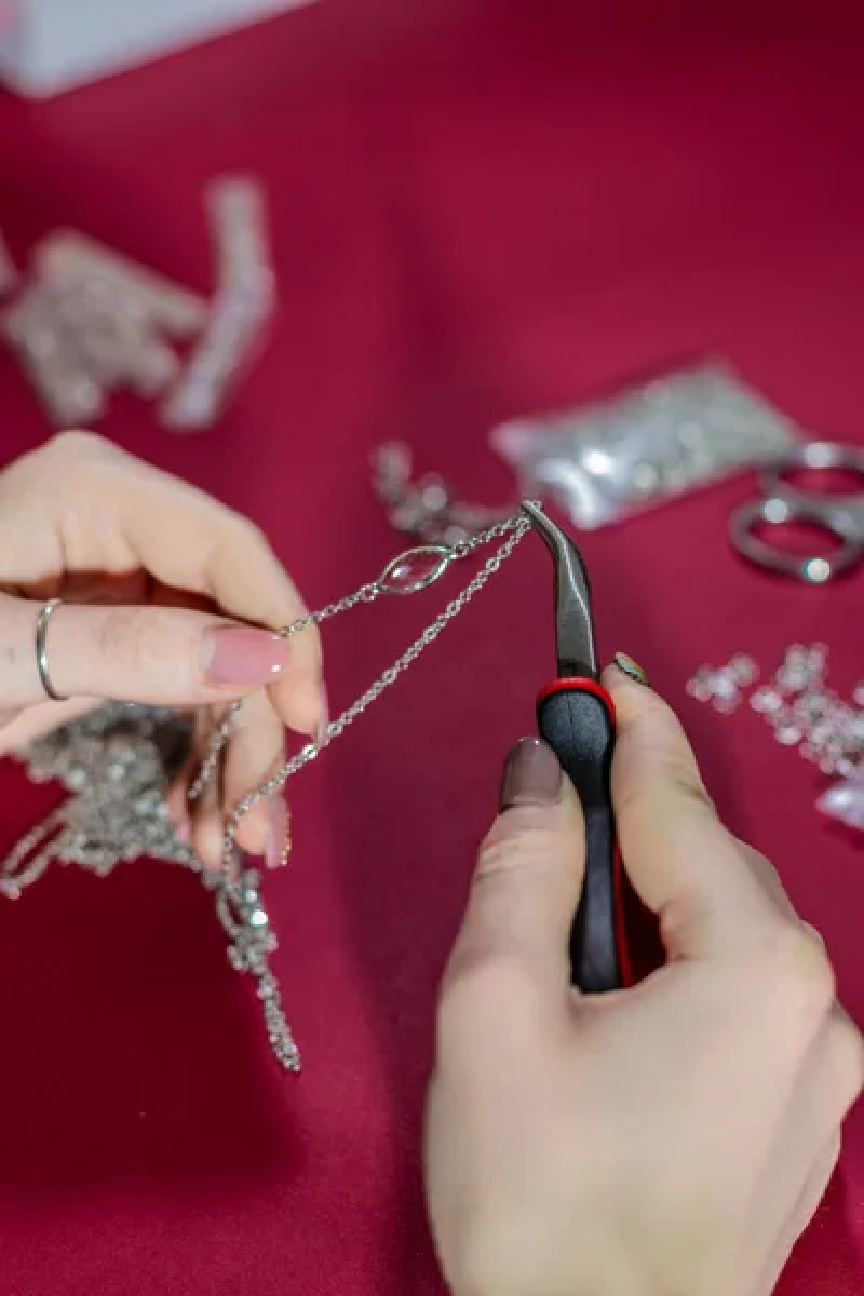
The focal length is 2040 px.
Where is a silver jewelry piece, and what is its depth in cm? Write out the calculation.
Pixel: (44, 649)
Edge pixels: (44, 603), (52, 700)
Span in the image = sqrt((52 - 44)^2 + (700 - 603)^2) = 97 px
True span: about 2.0 cm
Distance from the camera = focal length * true span / span in the image = 2040 * 2.0 / 97 = 42.1 cm
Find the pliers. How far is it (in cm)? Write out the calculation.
Pixel: (584, 767)
Edge pixels: (541, 508), (610, 988)
Span in the image = sqrt((610 - 541)^2 + (988 - 508)^2) = 485 px
True span: about 8.8 cm
Distance from the camera = focal length * true span / span in the image = 2040 * 8.8 / 485 = 37.0 cm
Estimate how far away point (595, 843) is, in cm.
36.4
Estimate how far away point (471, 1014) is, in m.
0.343
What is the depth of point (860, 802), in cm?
45.2
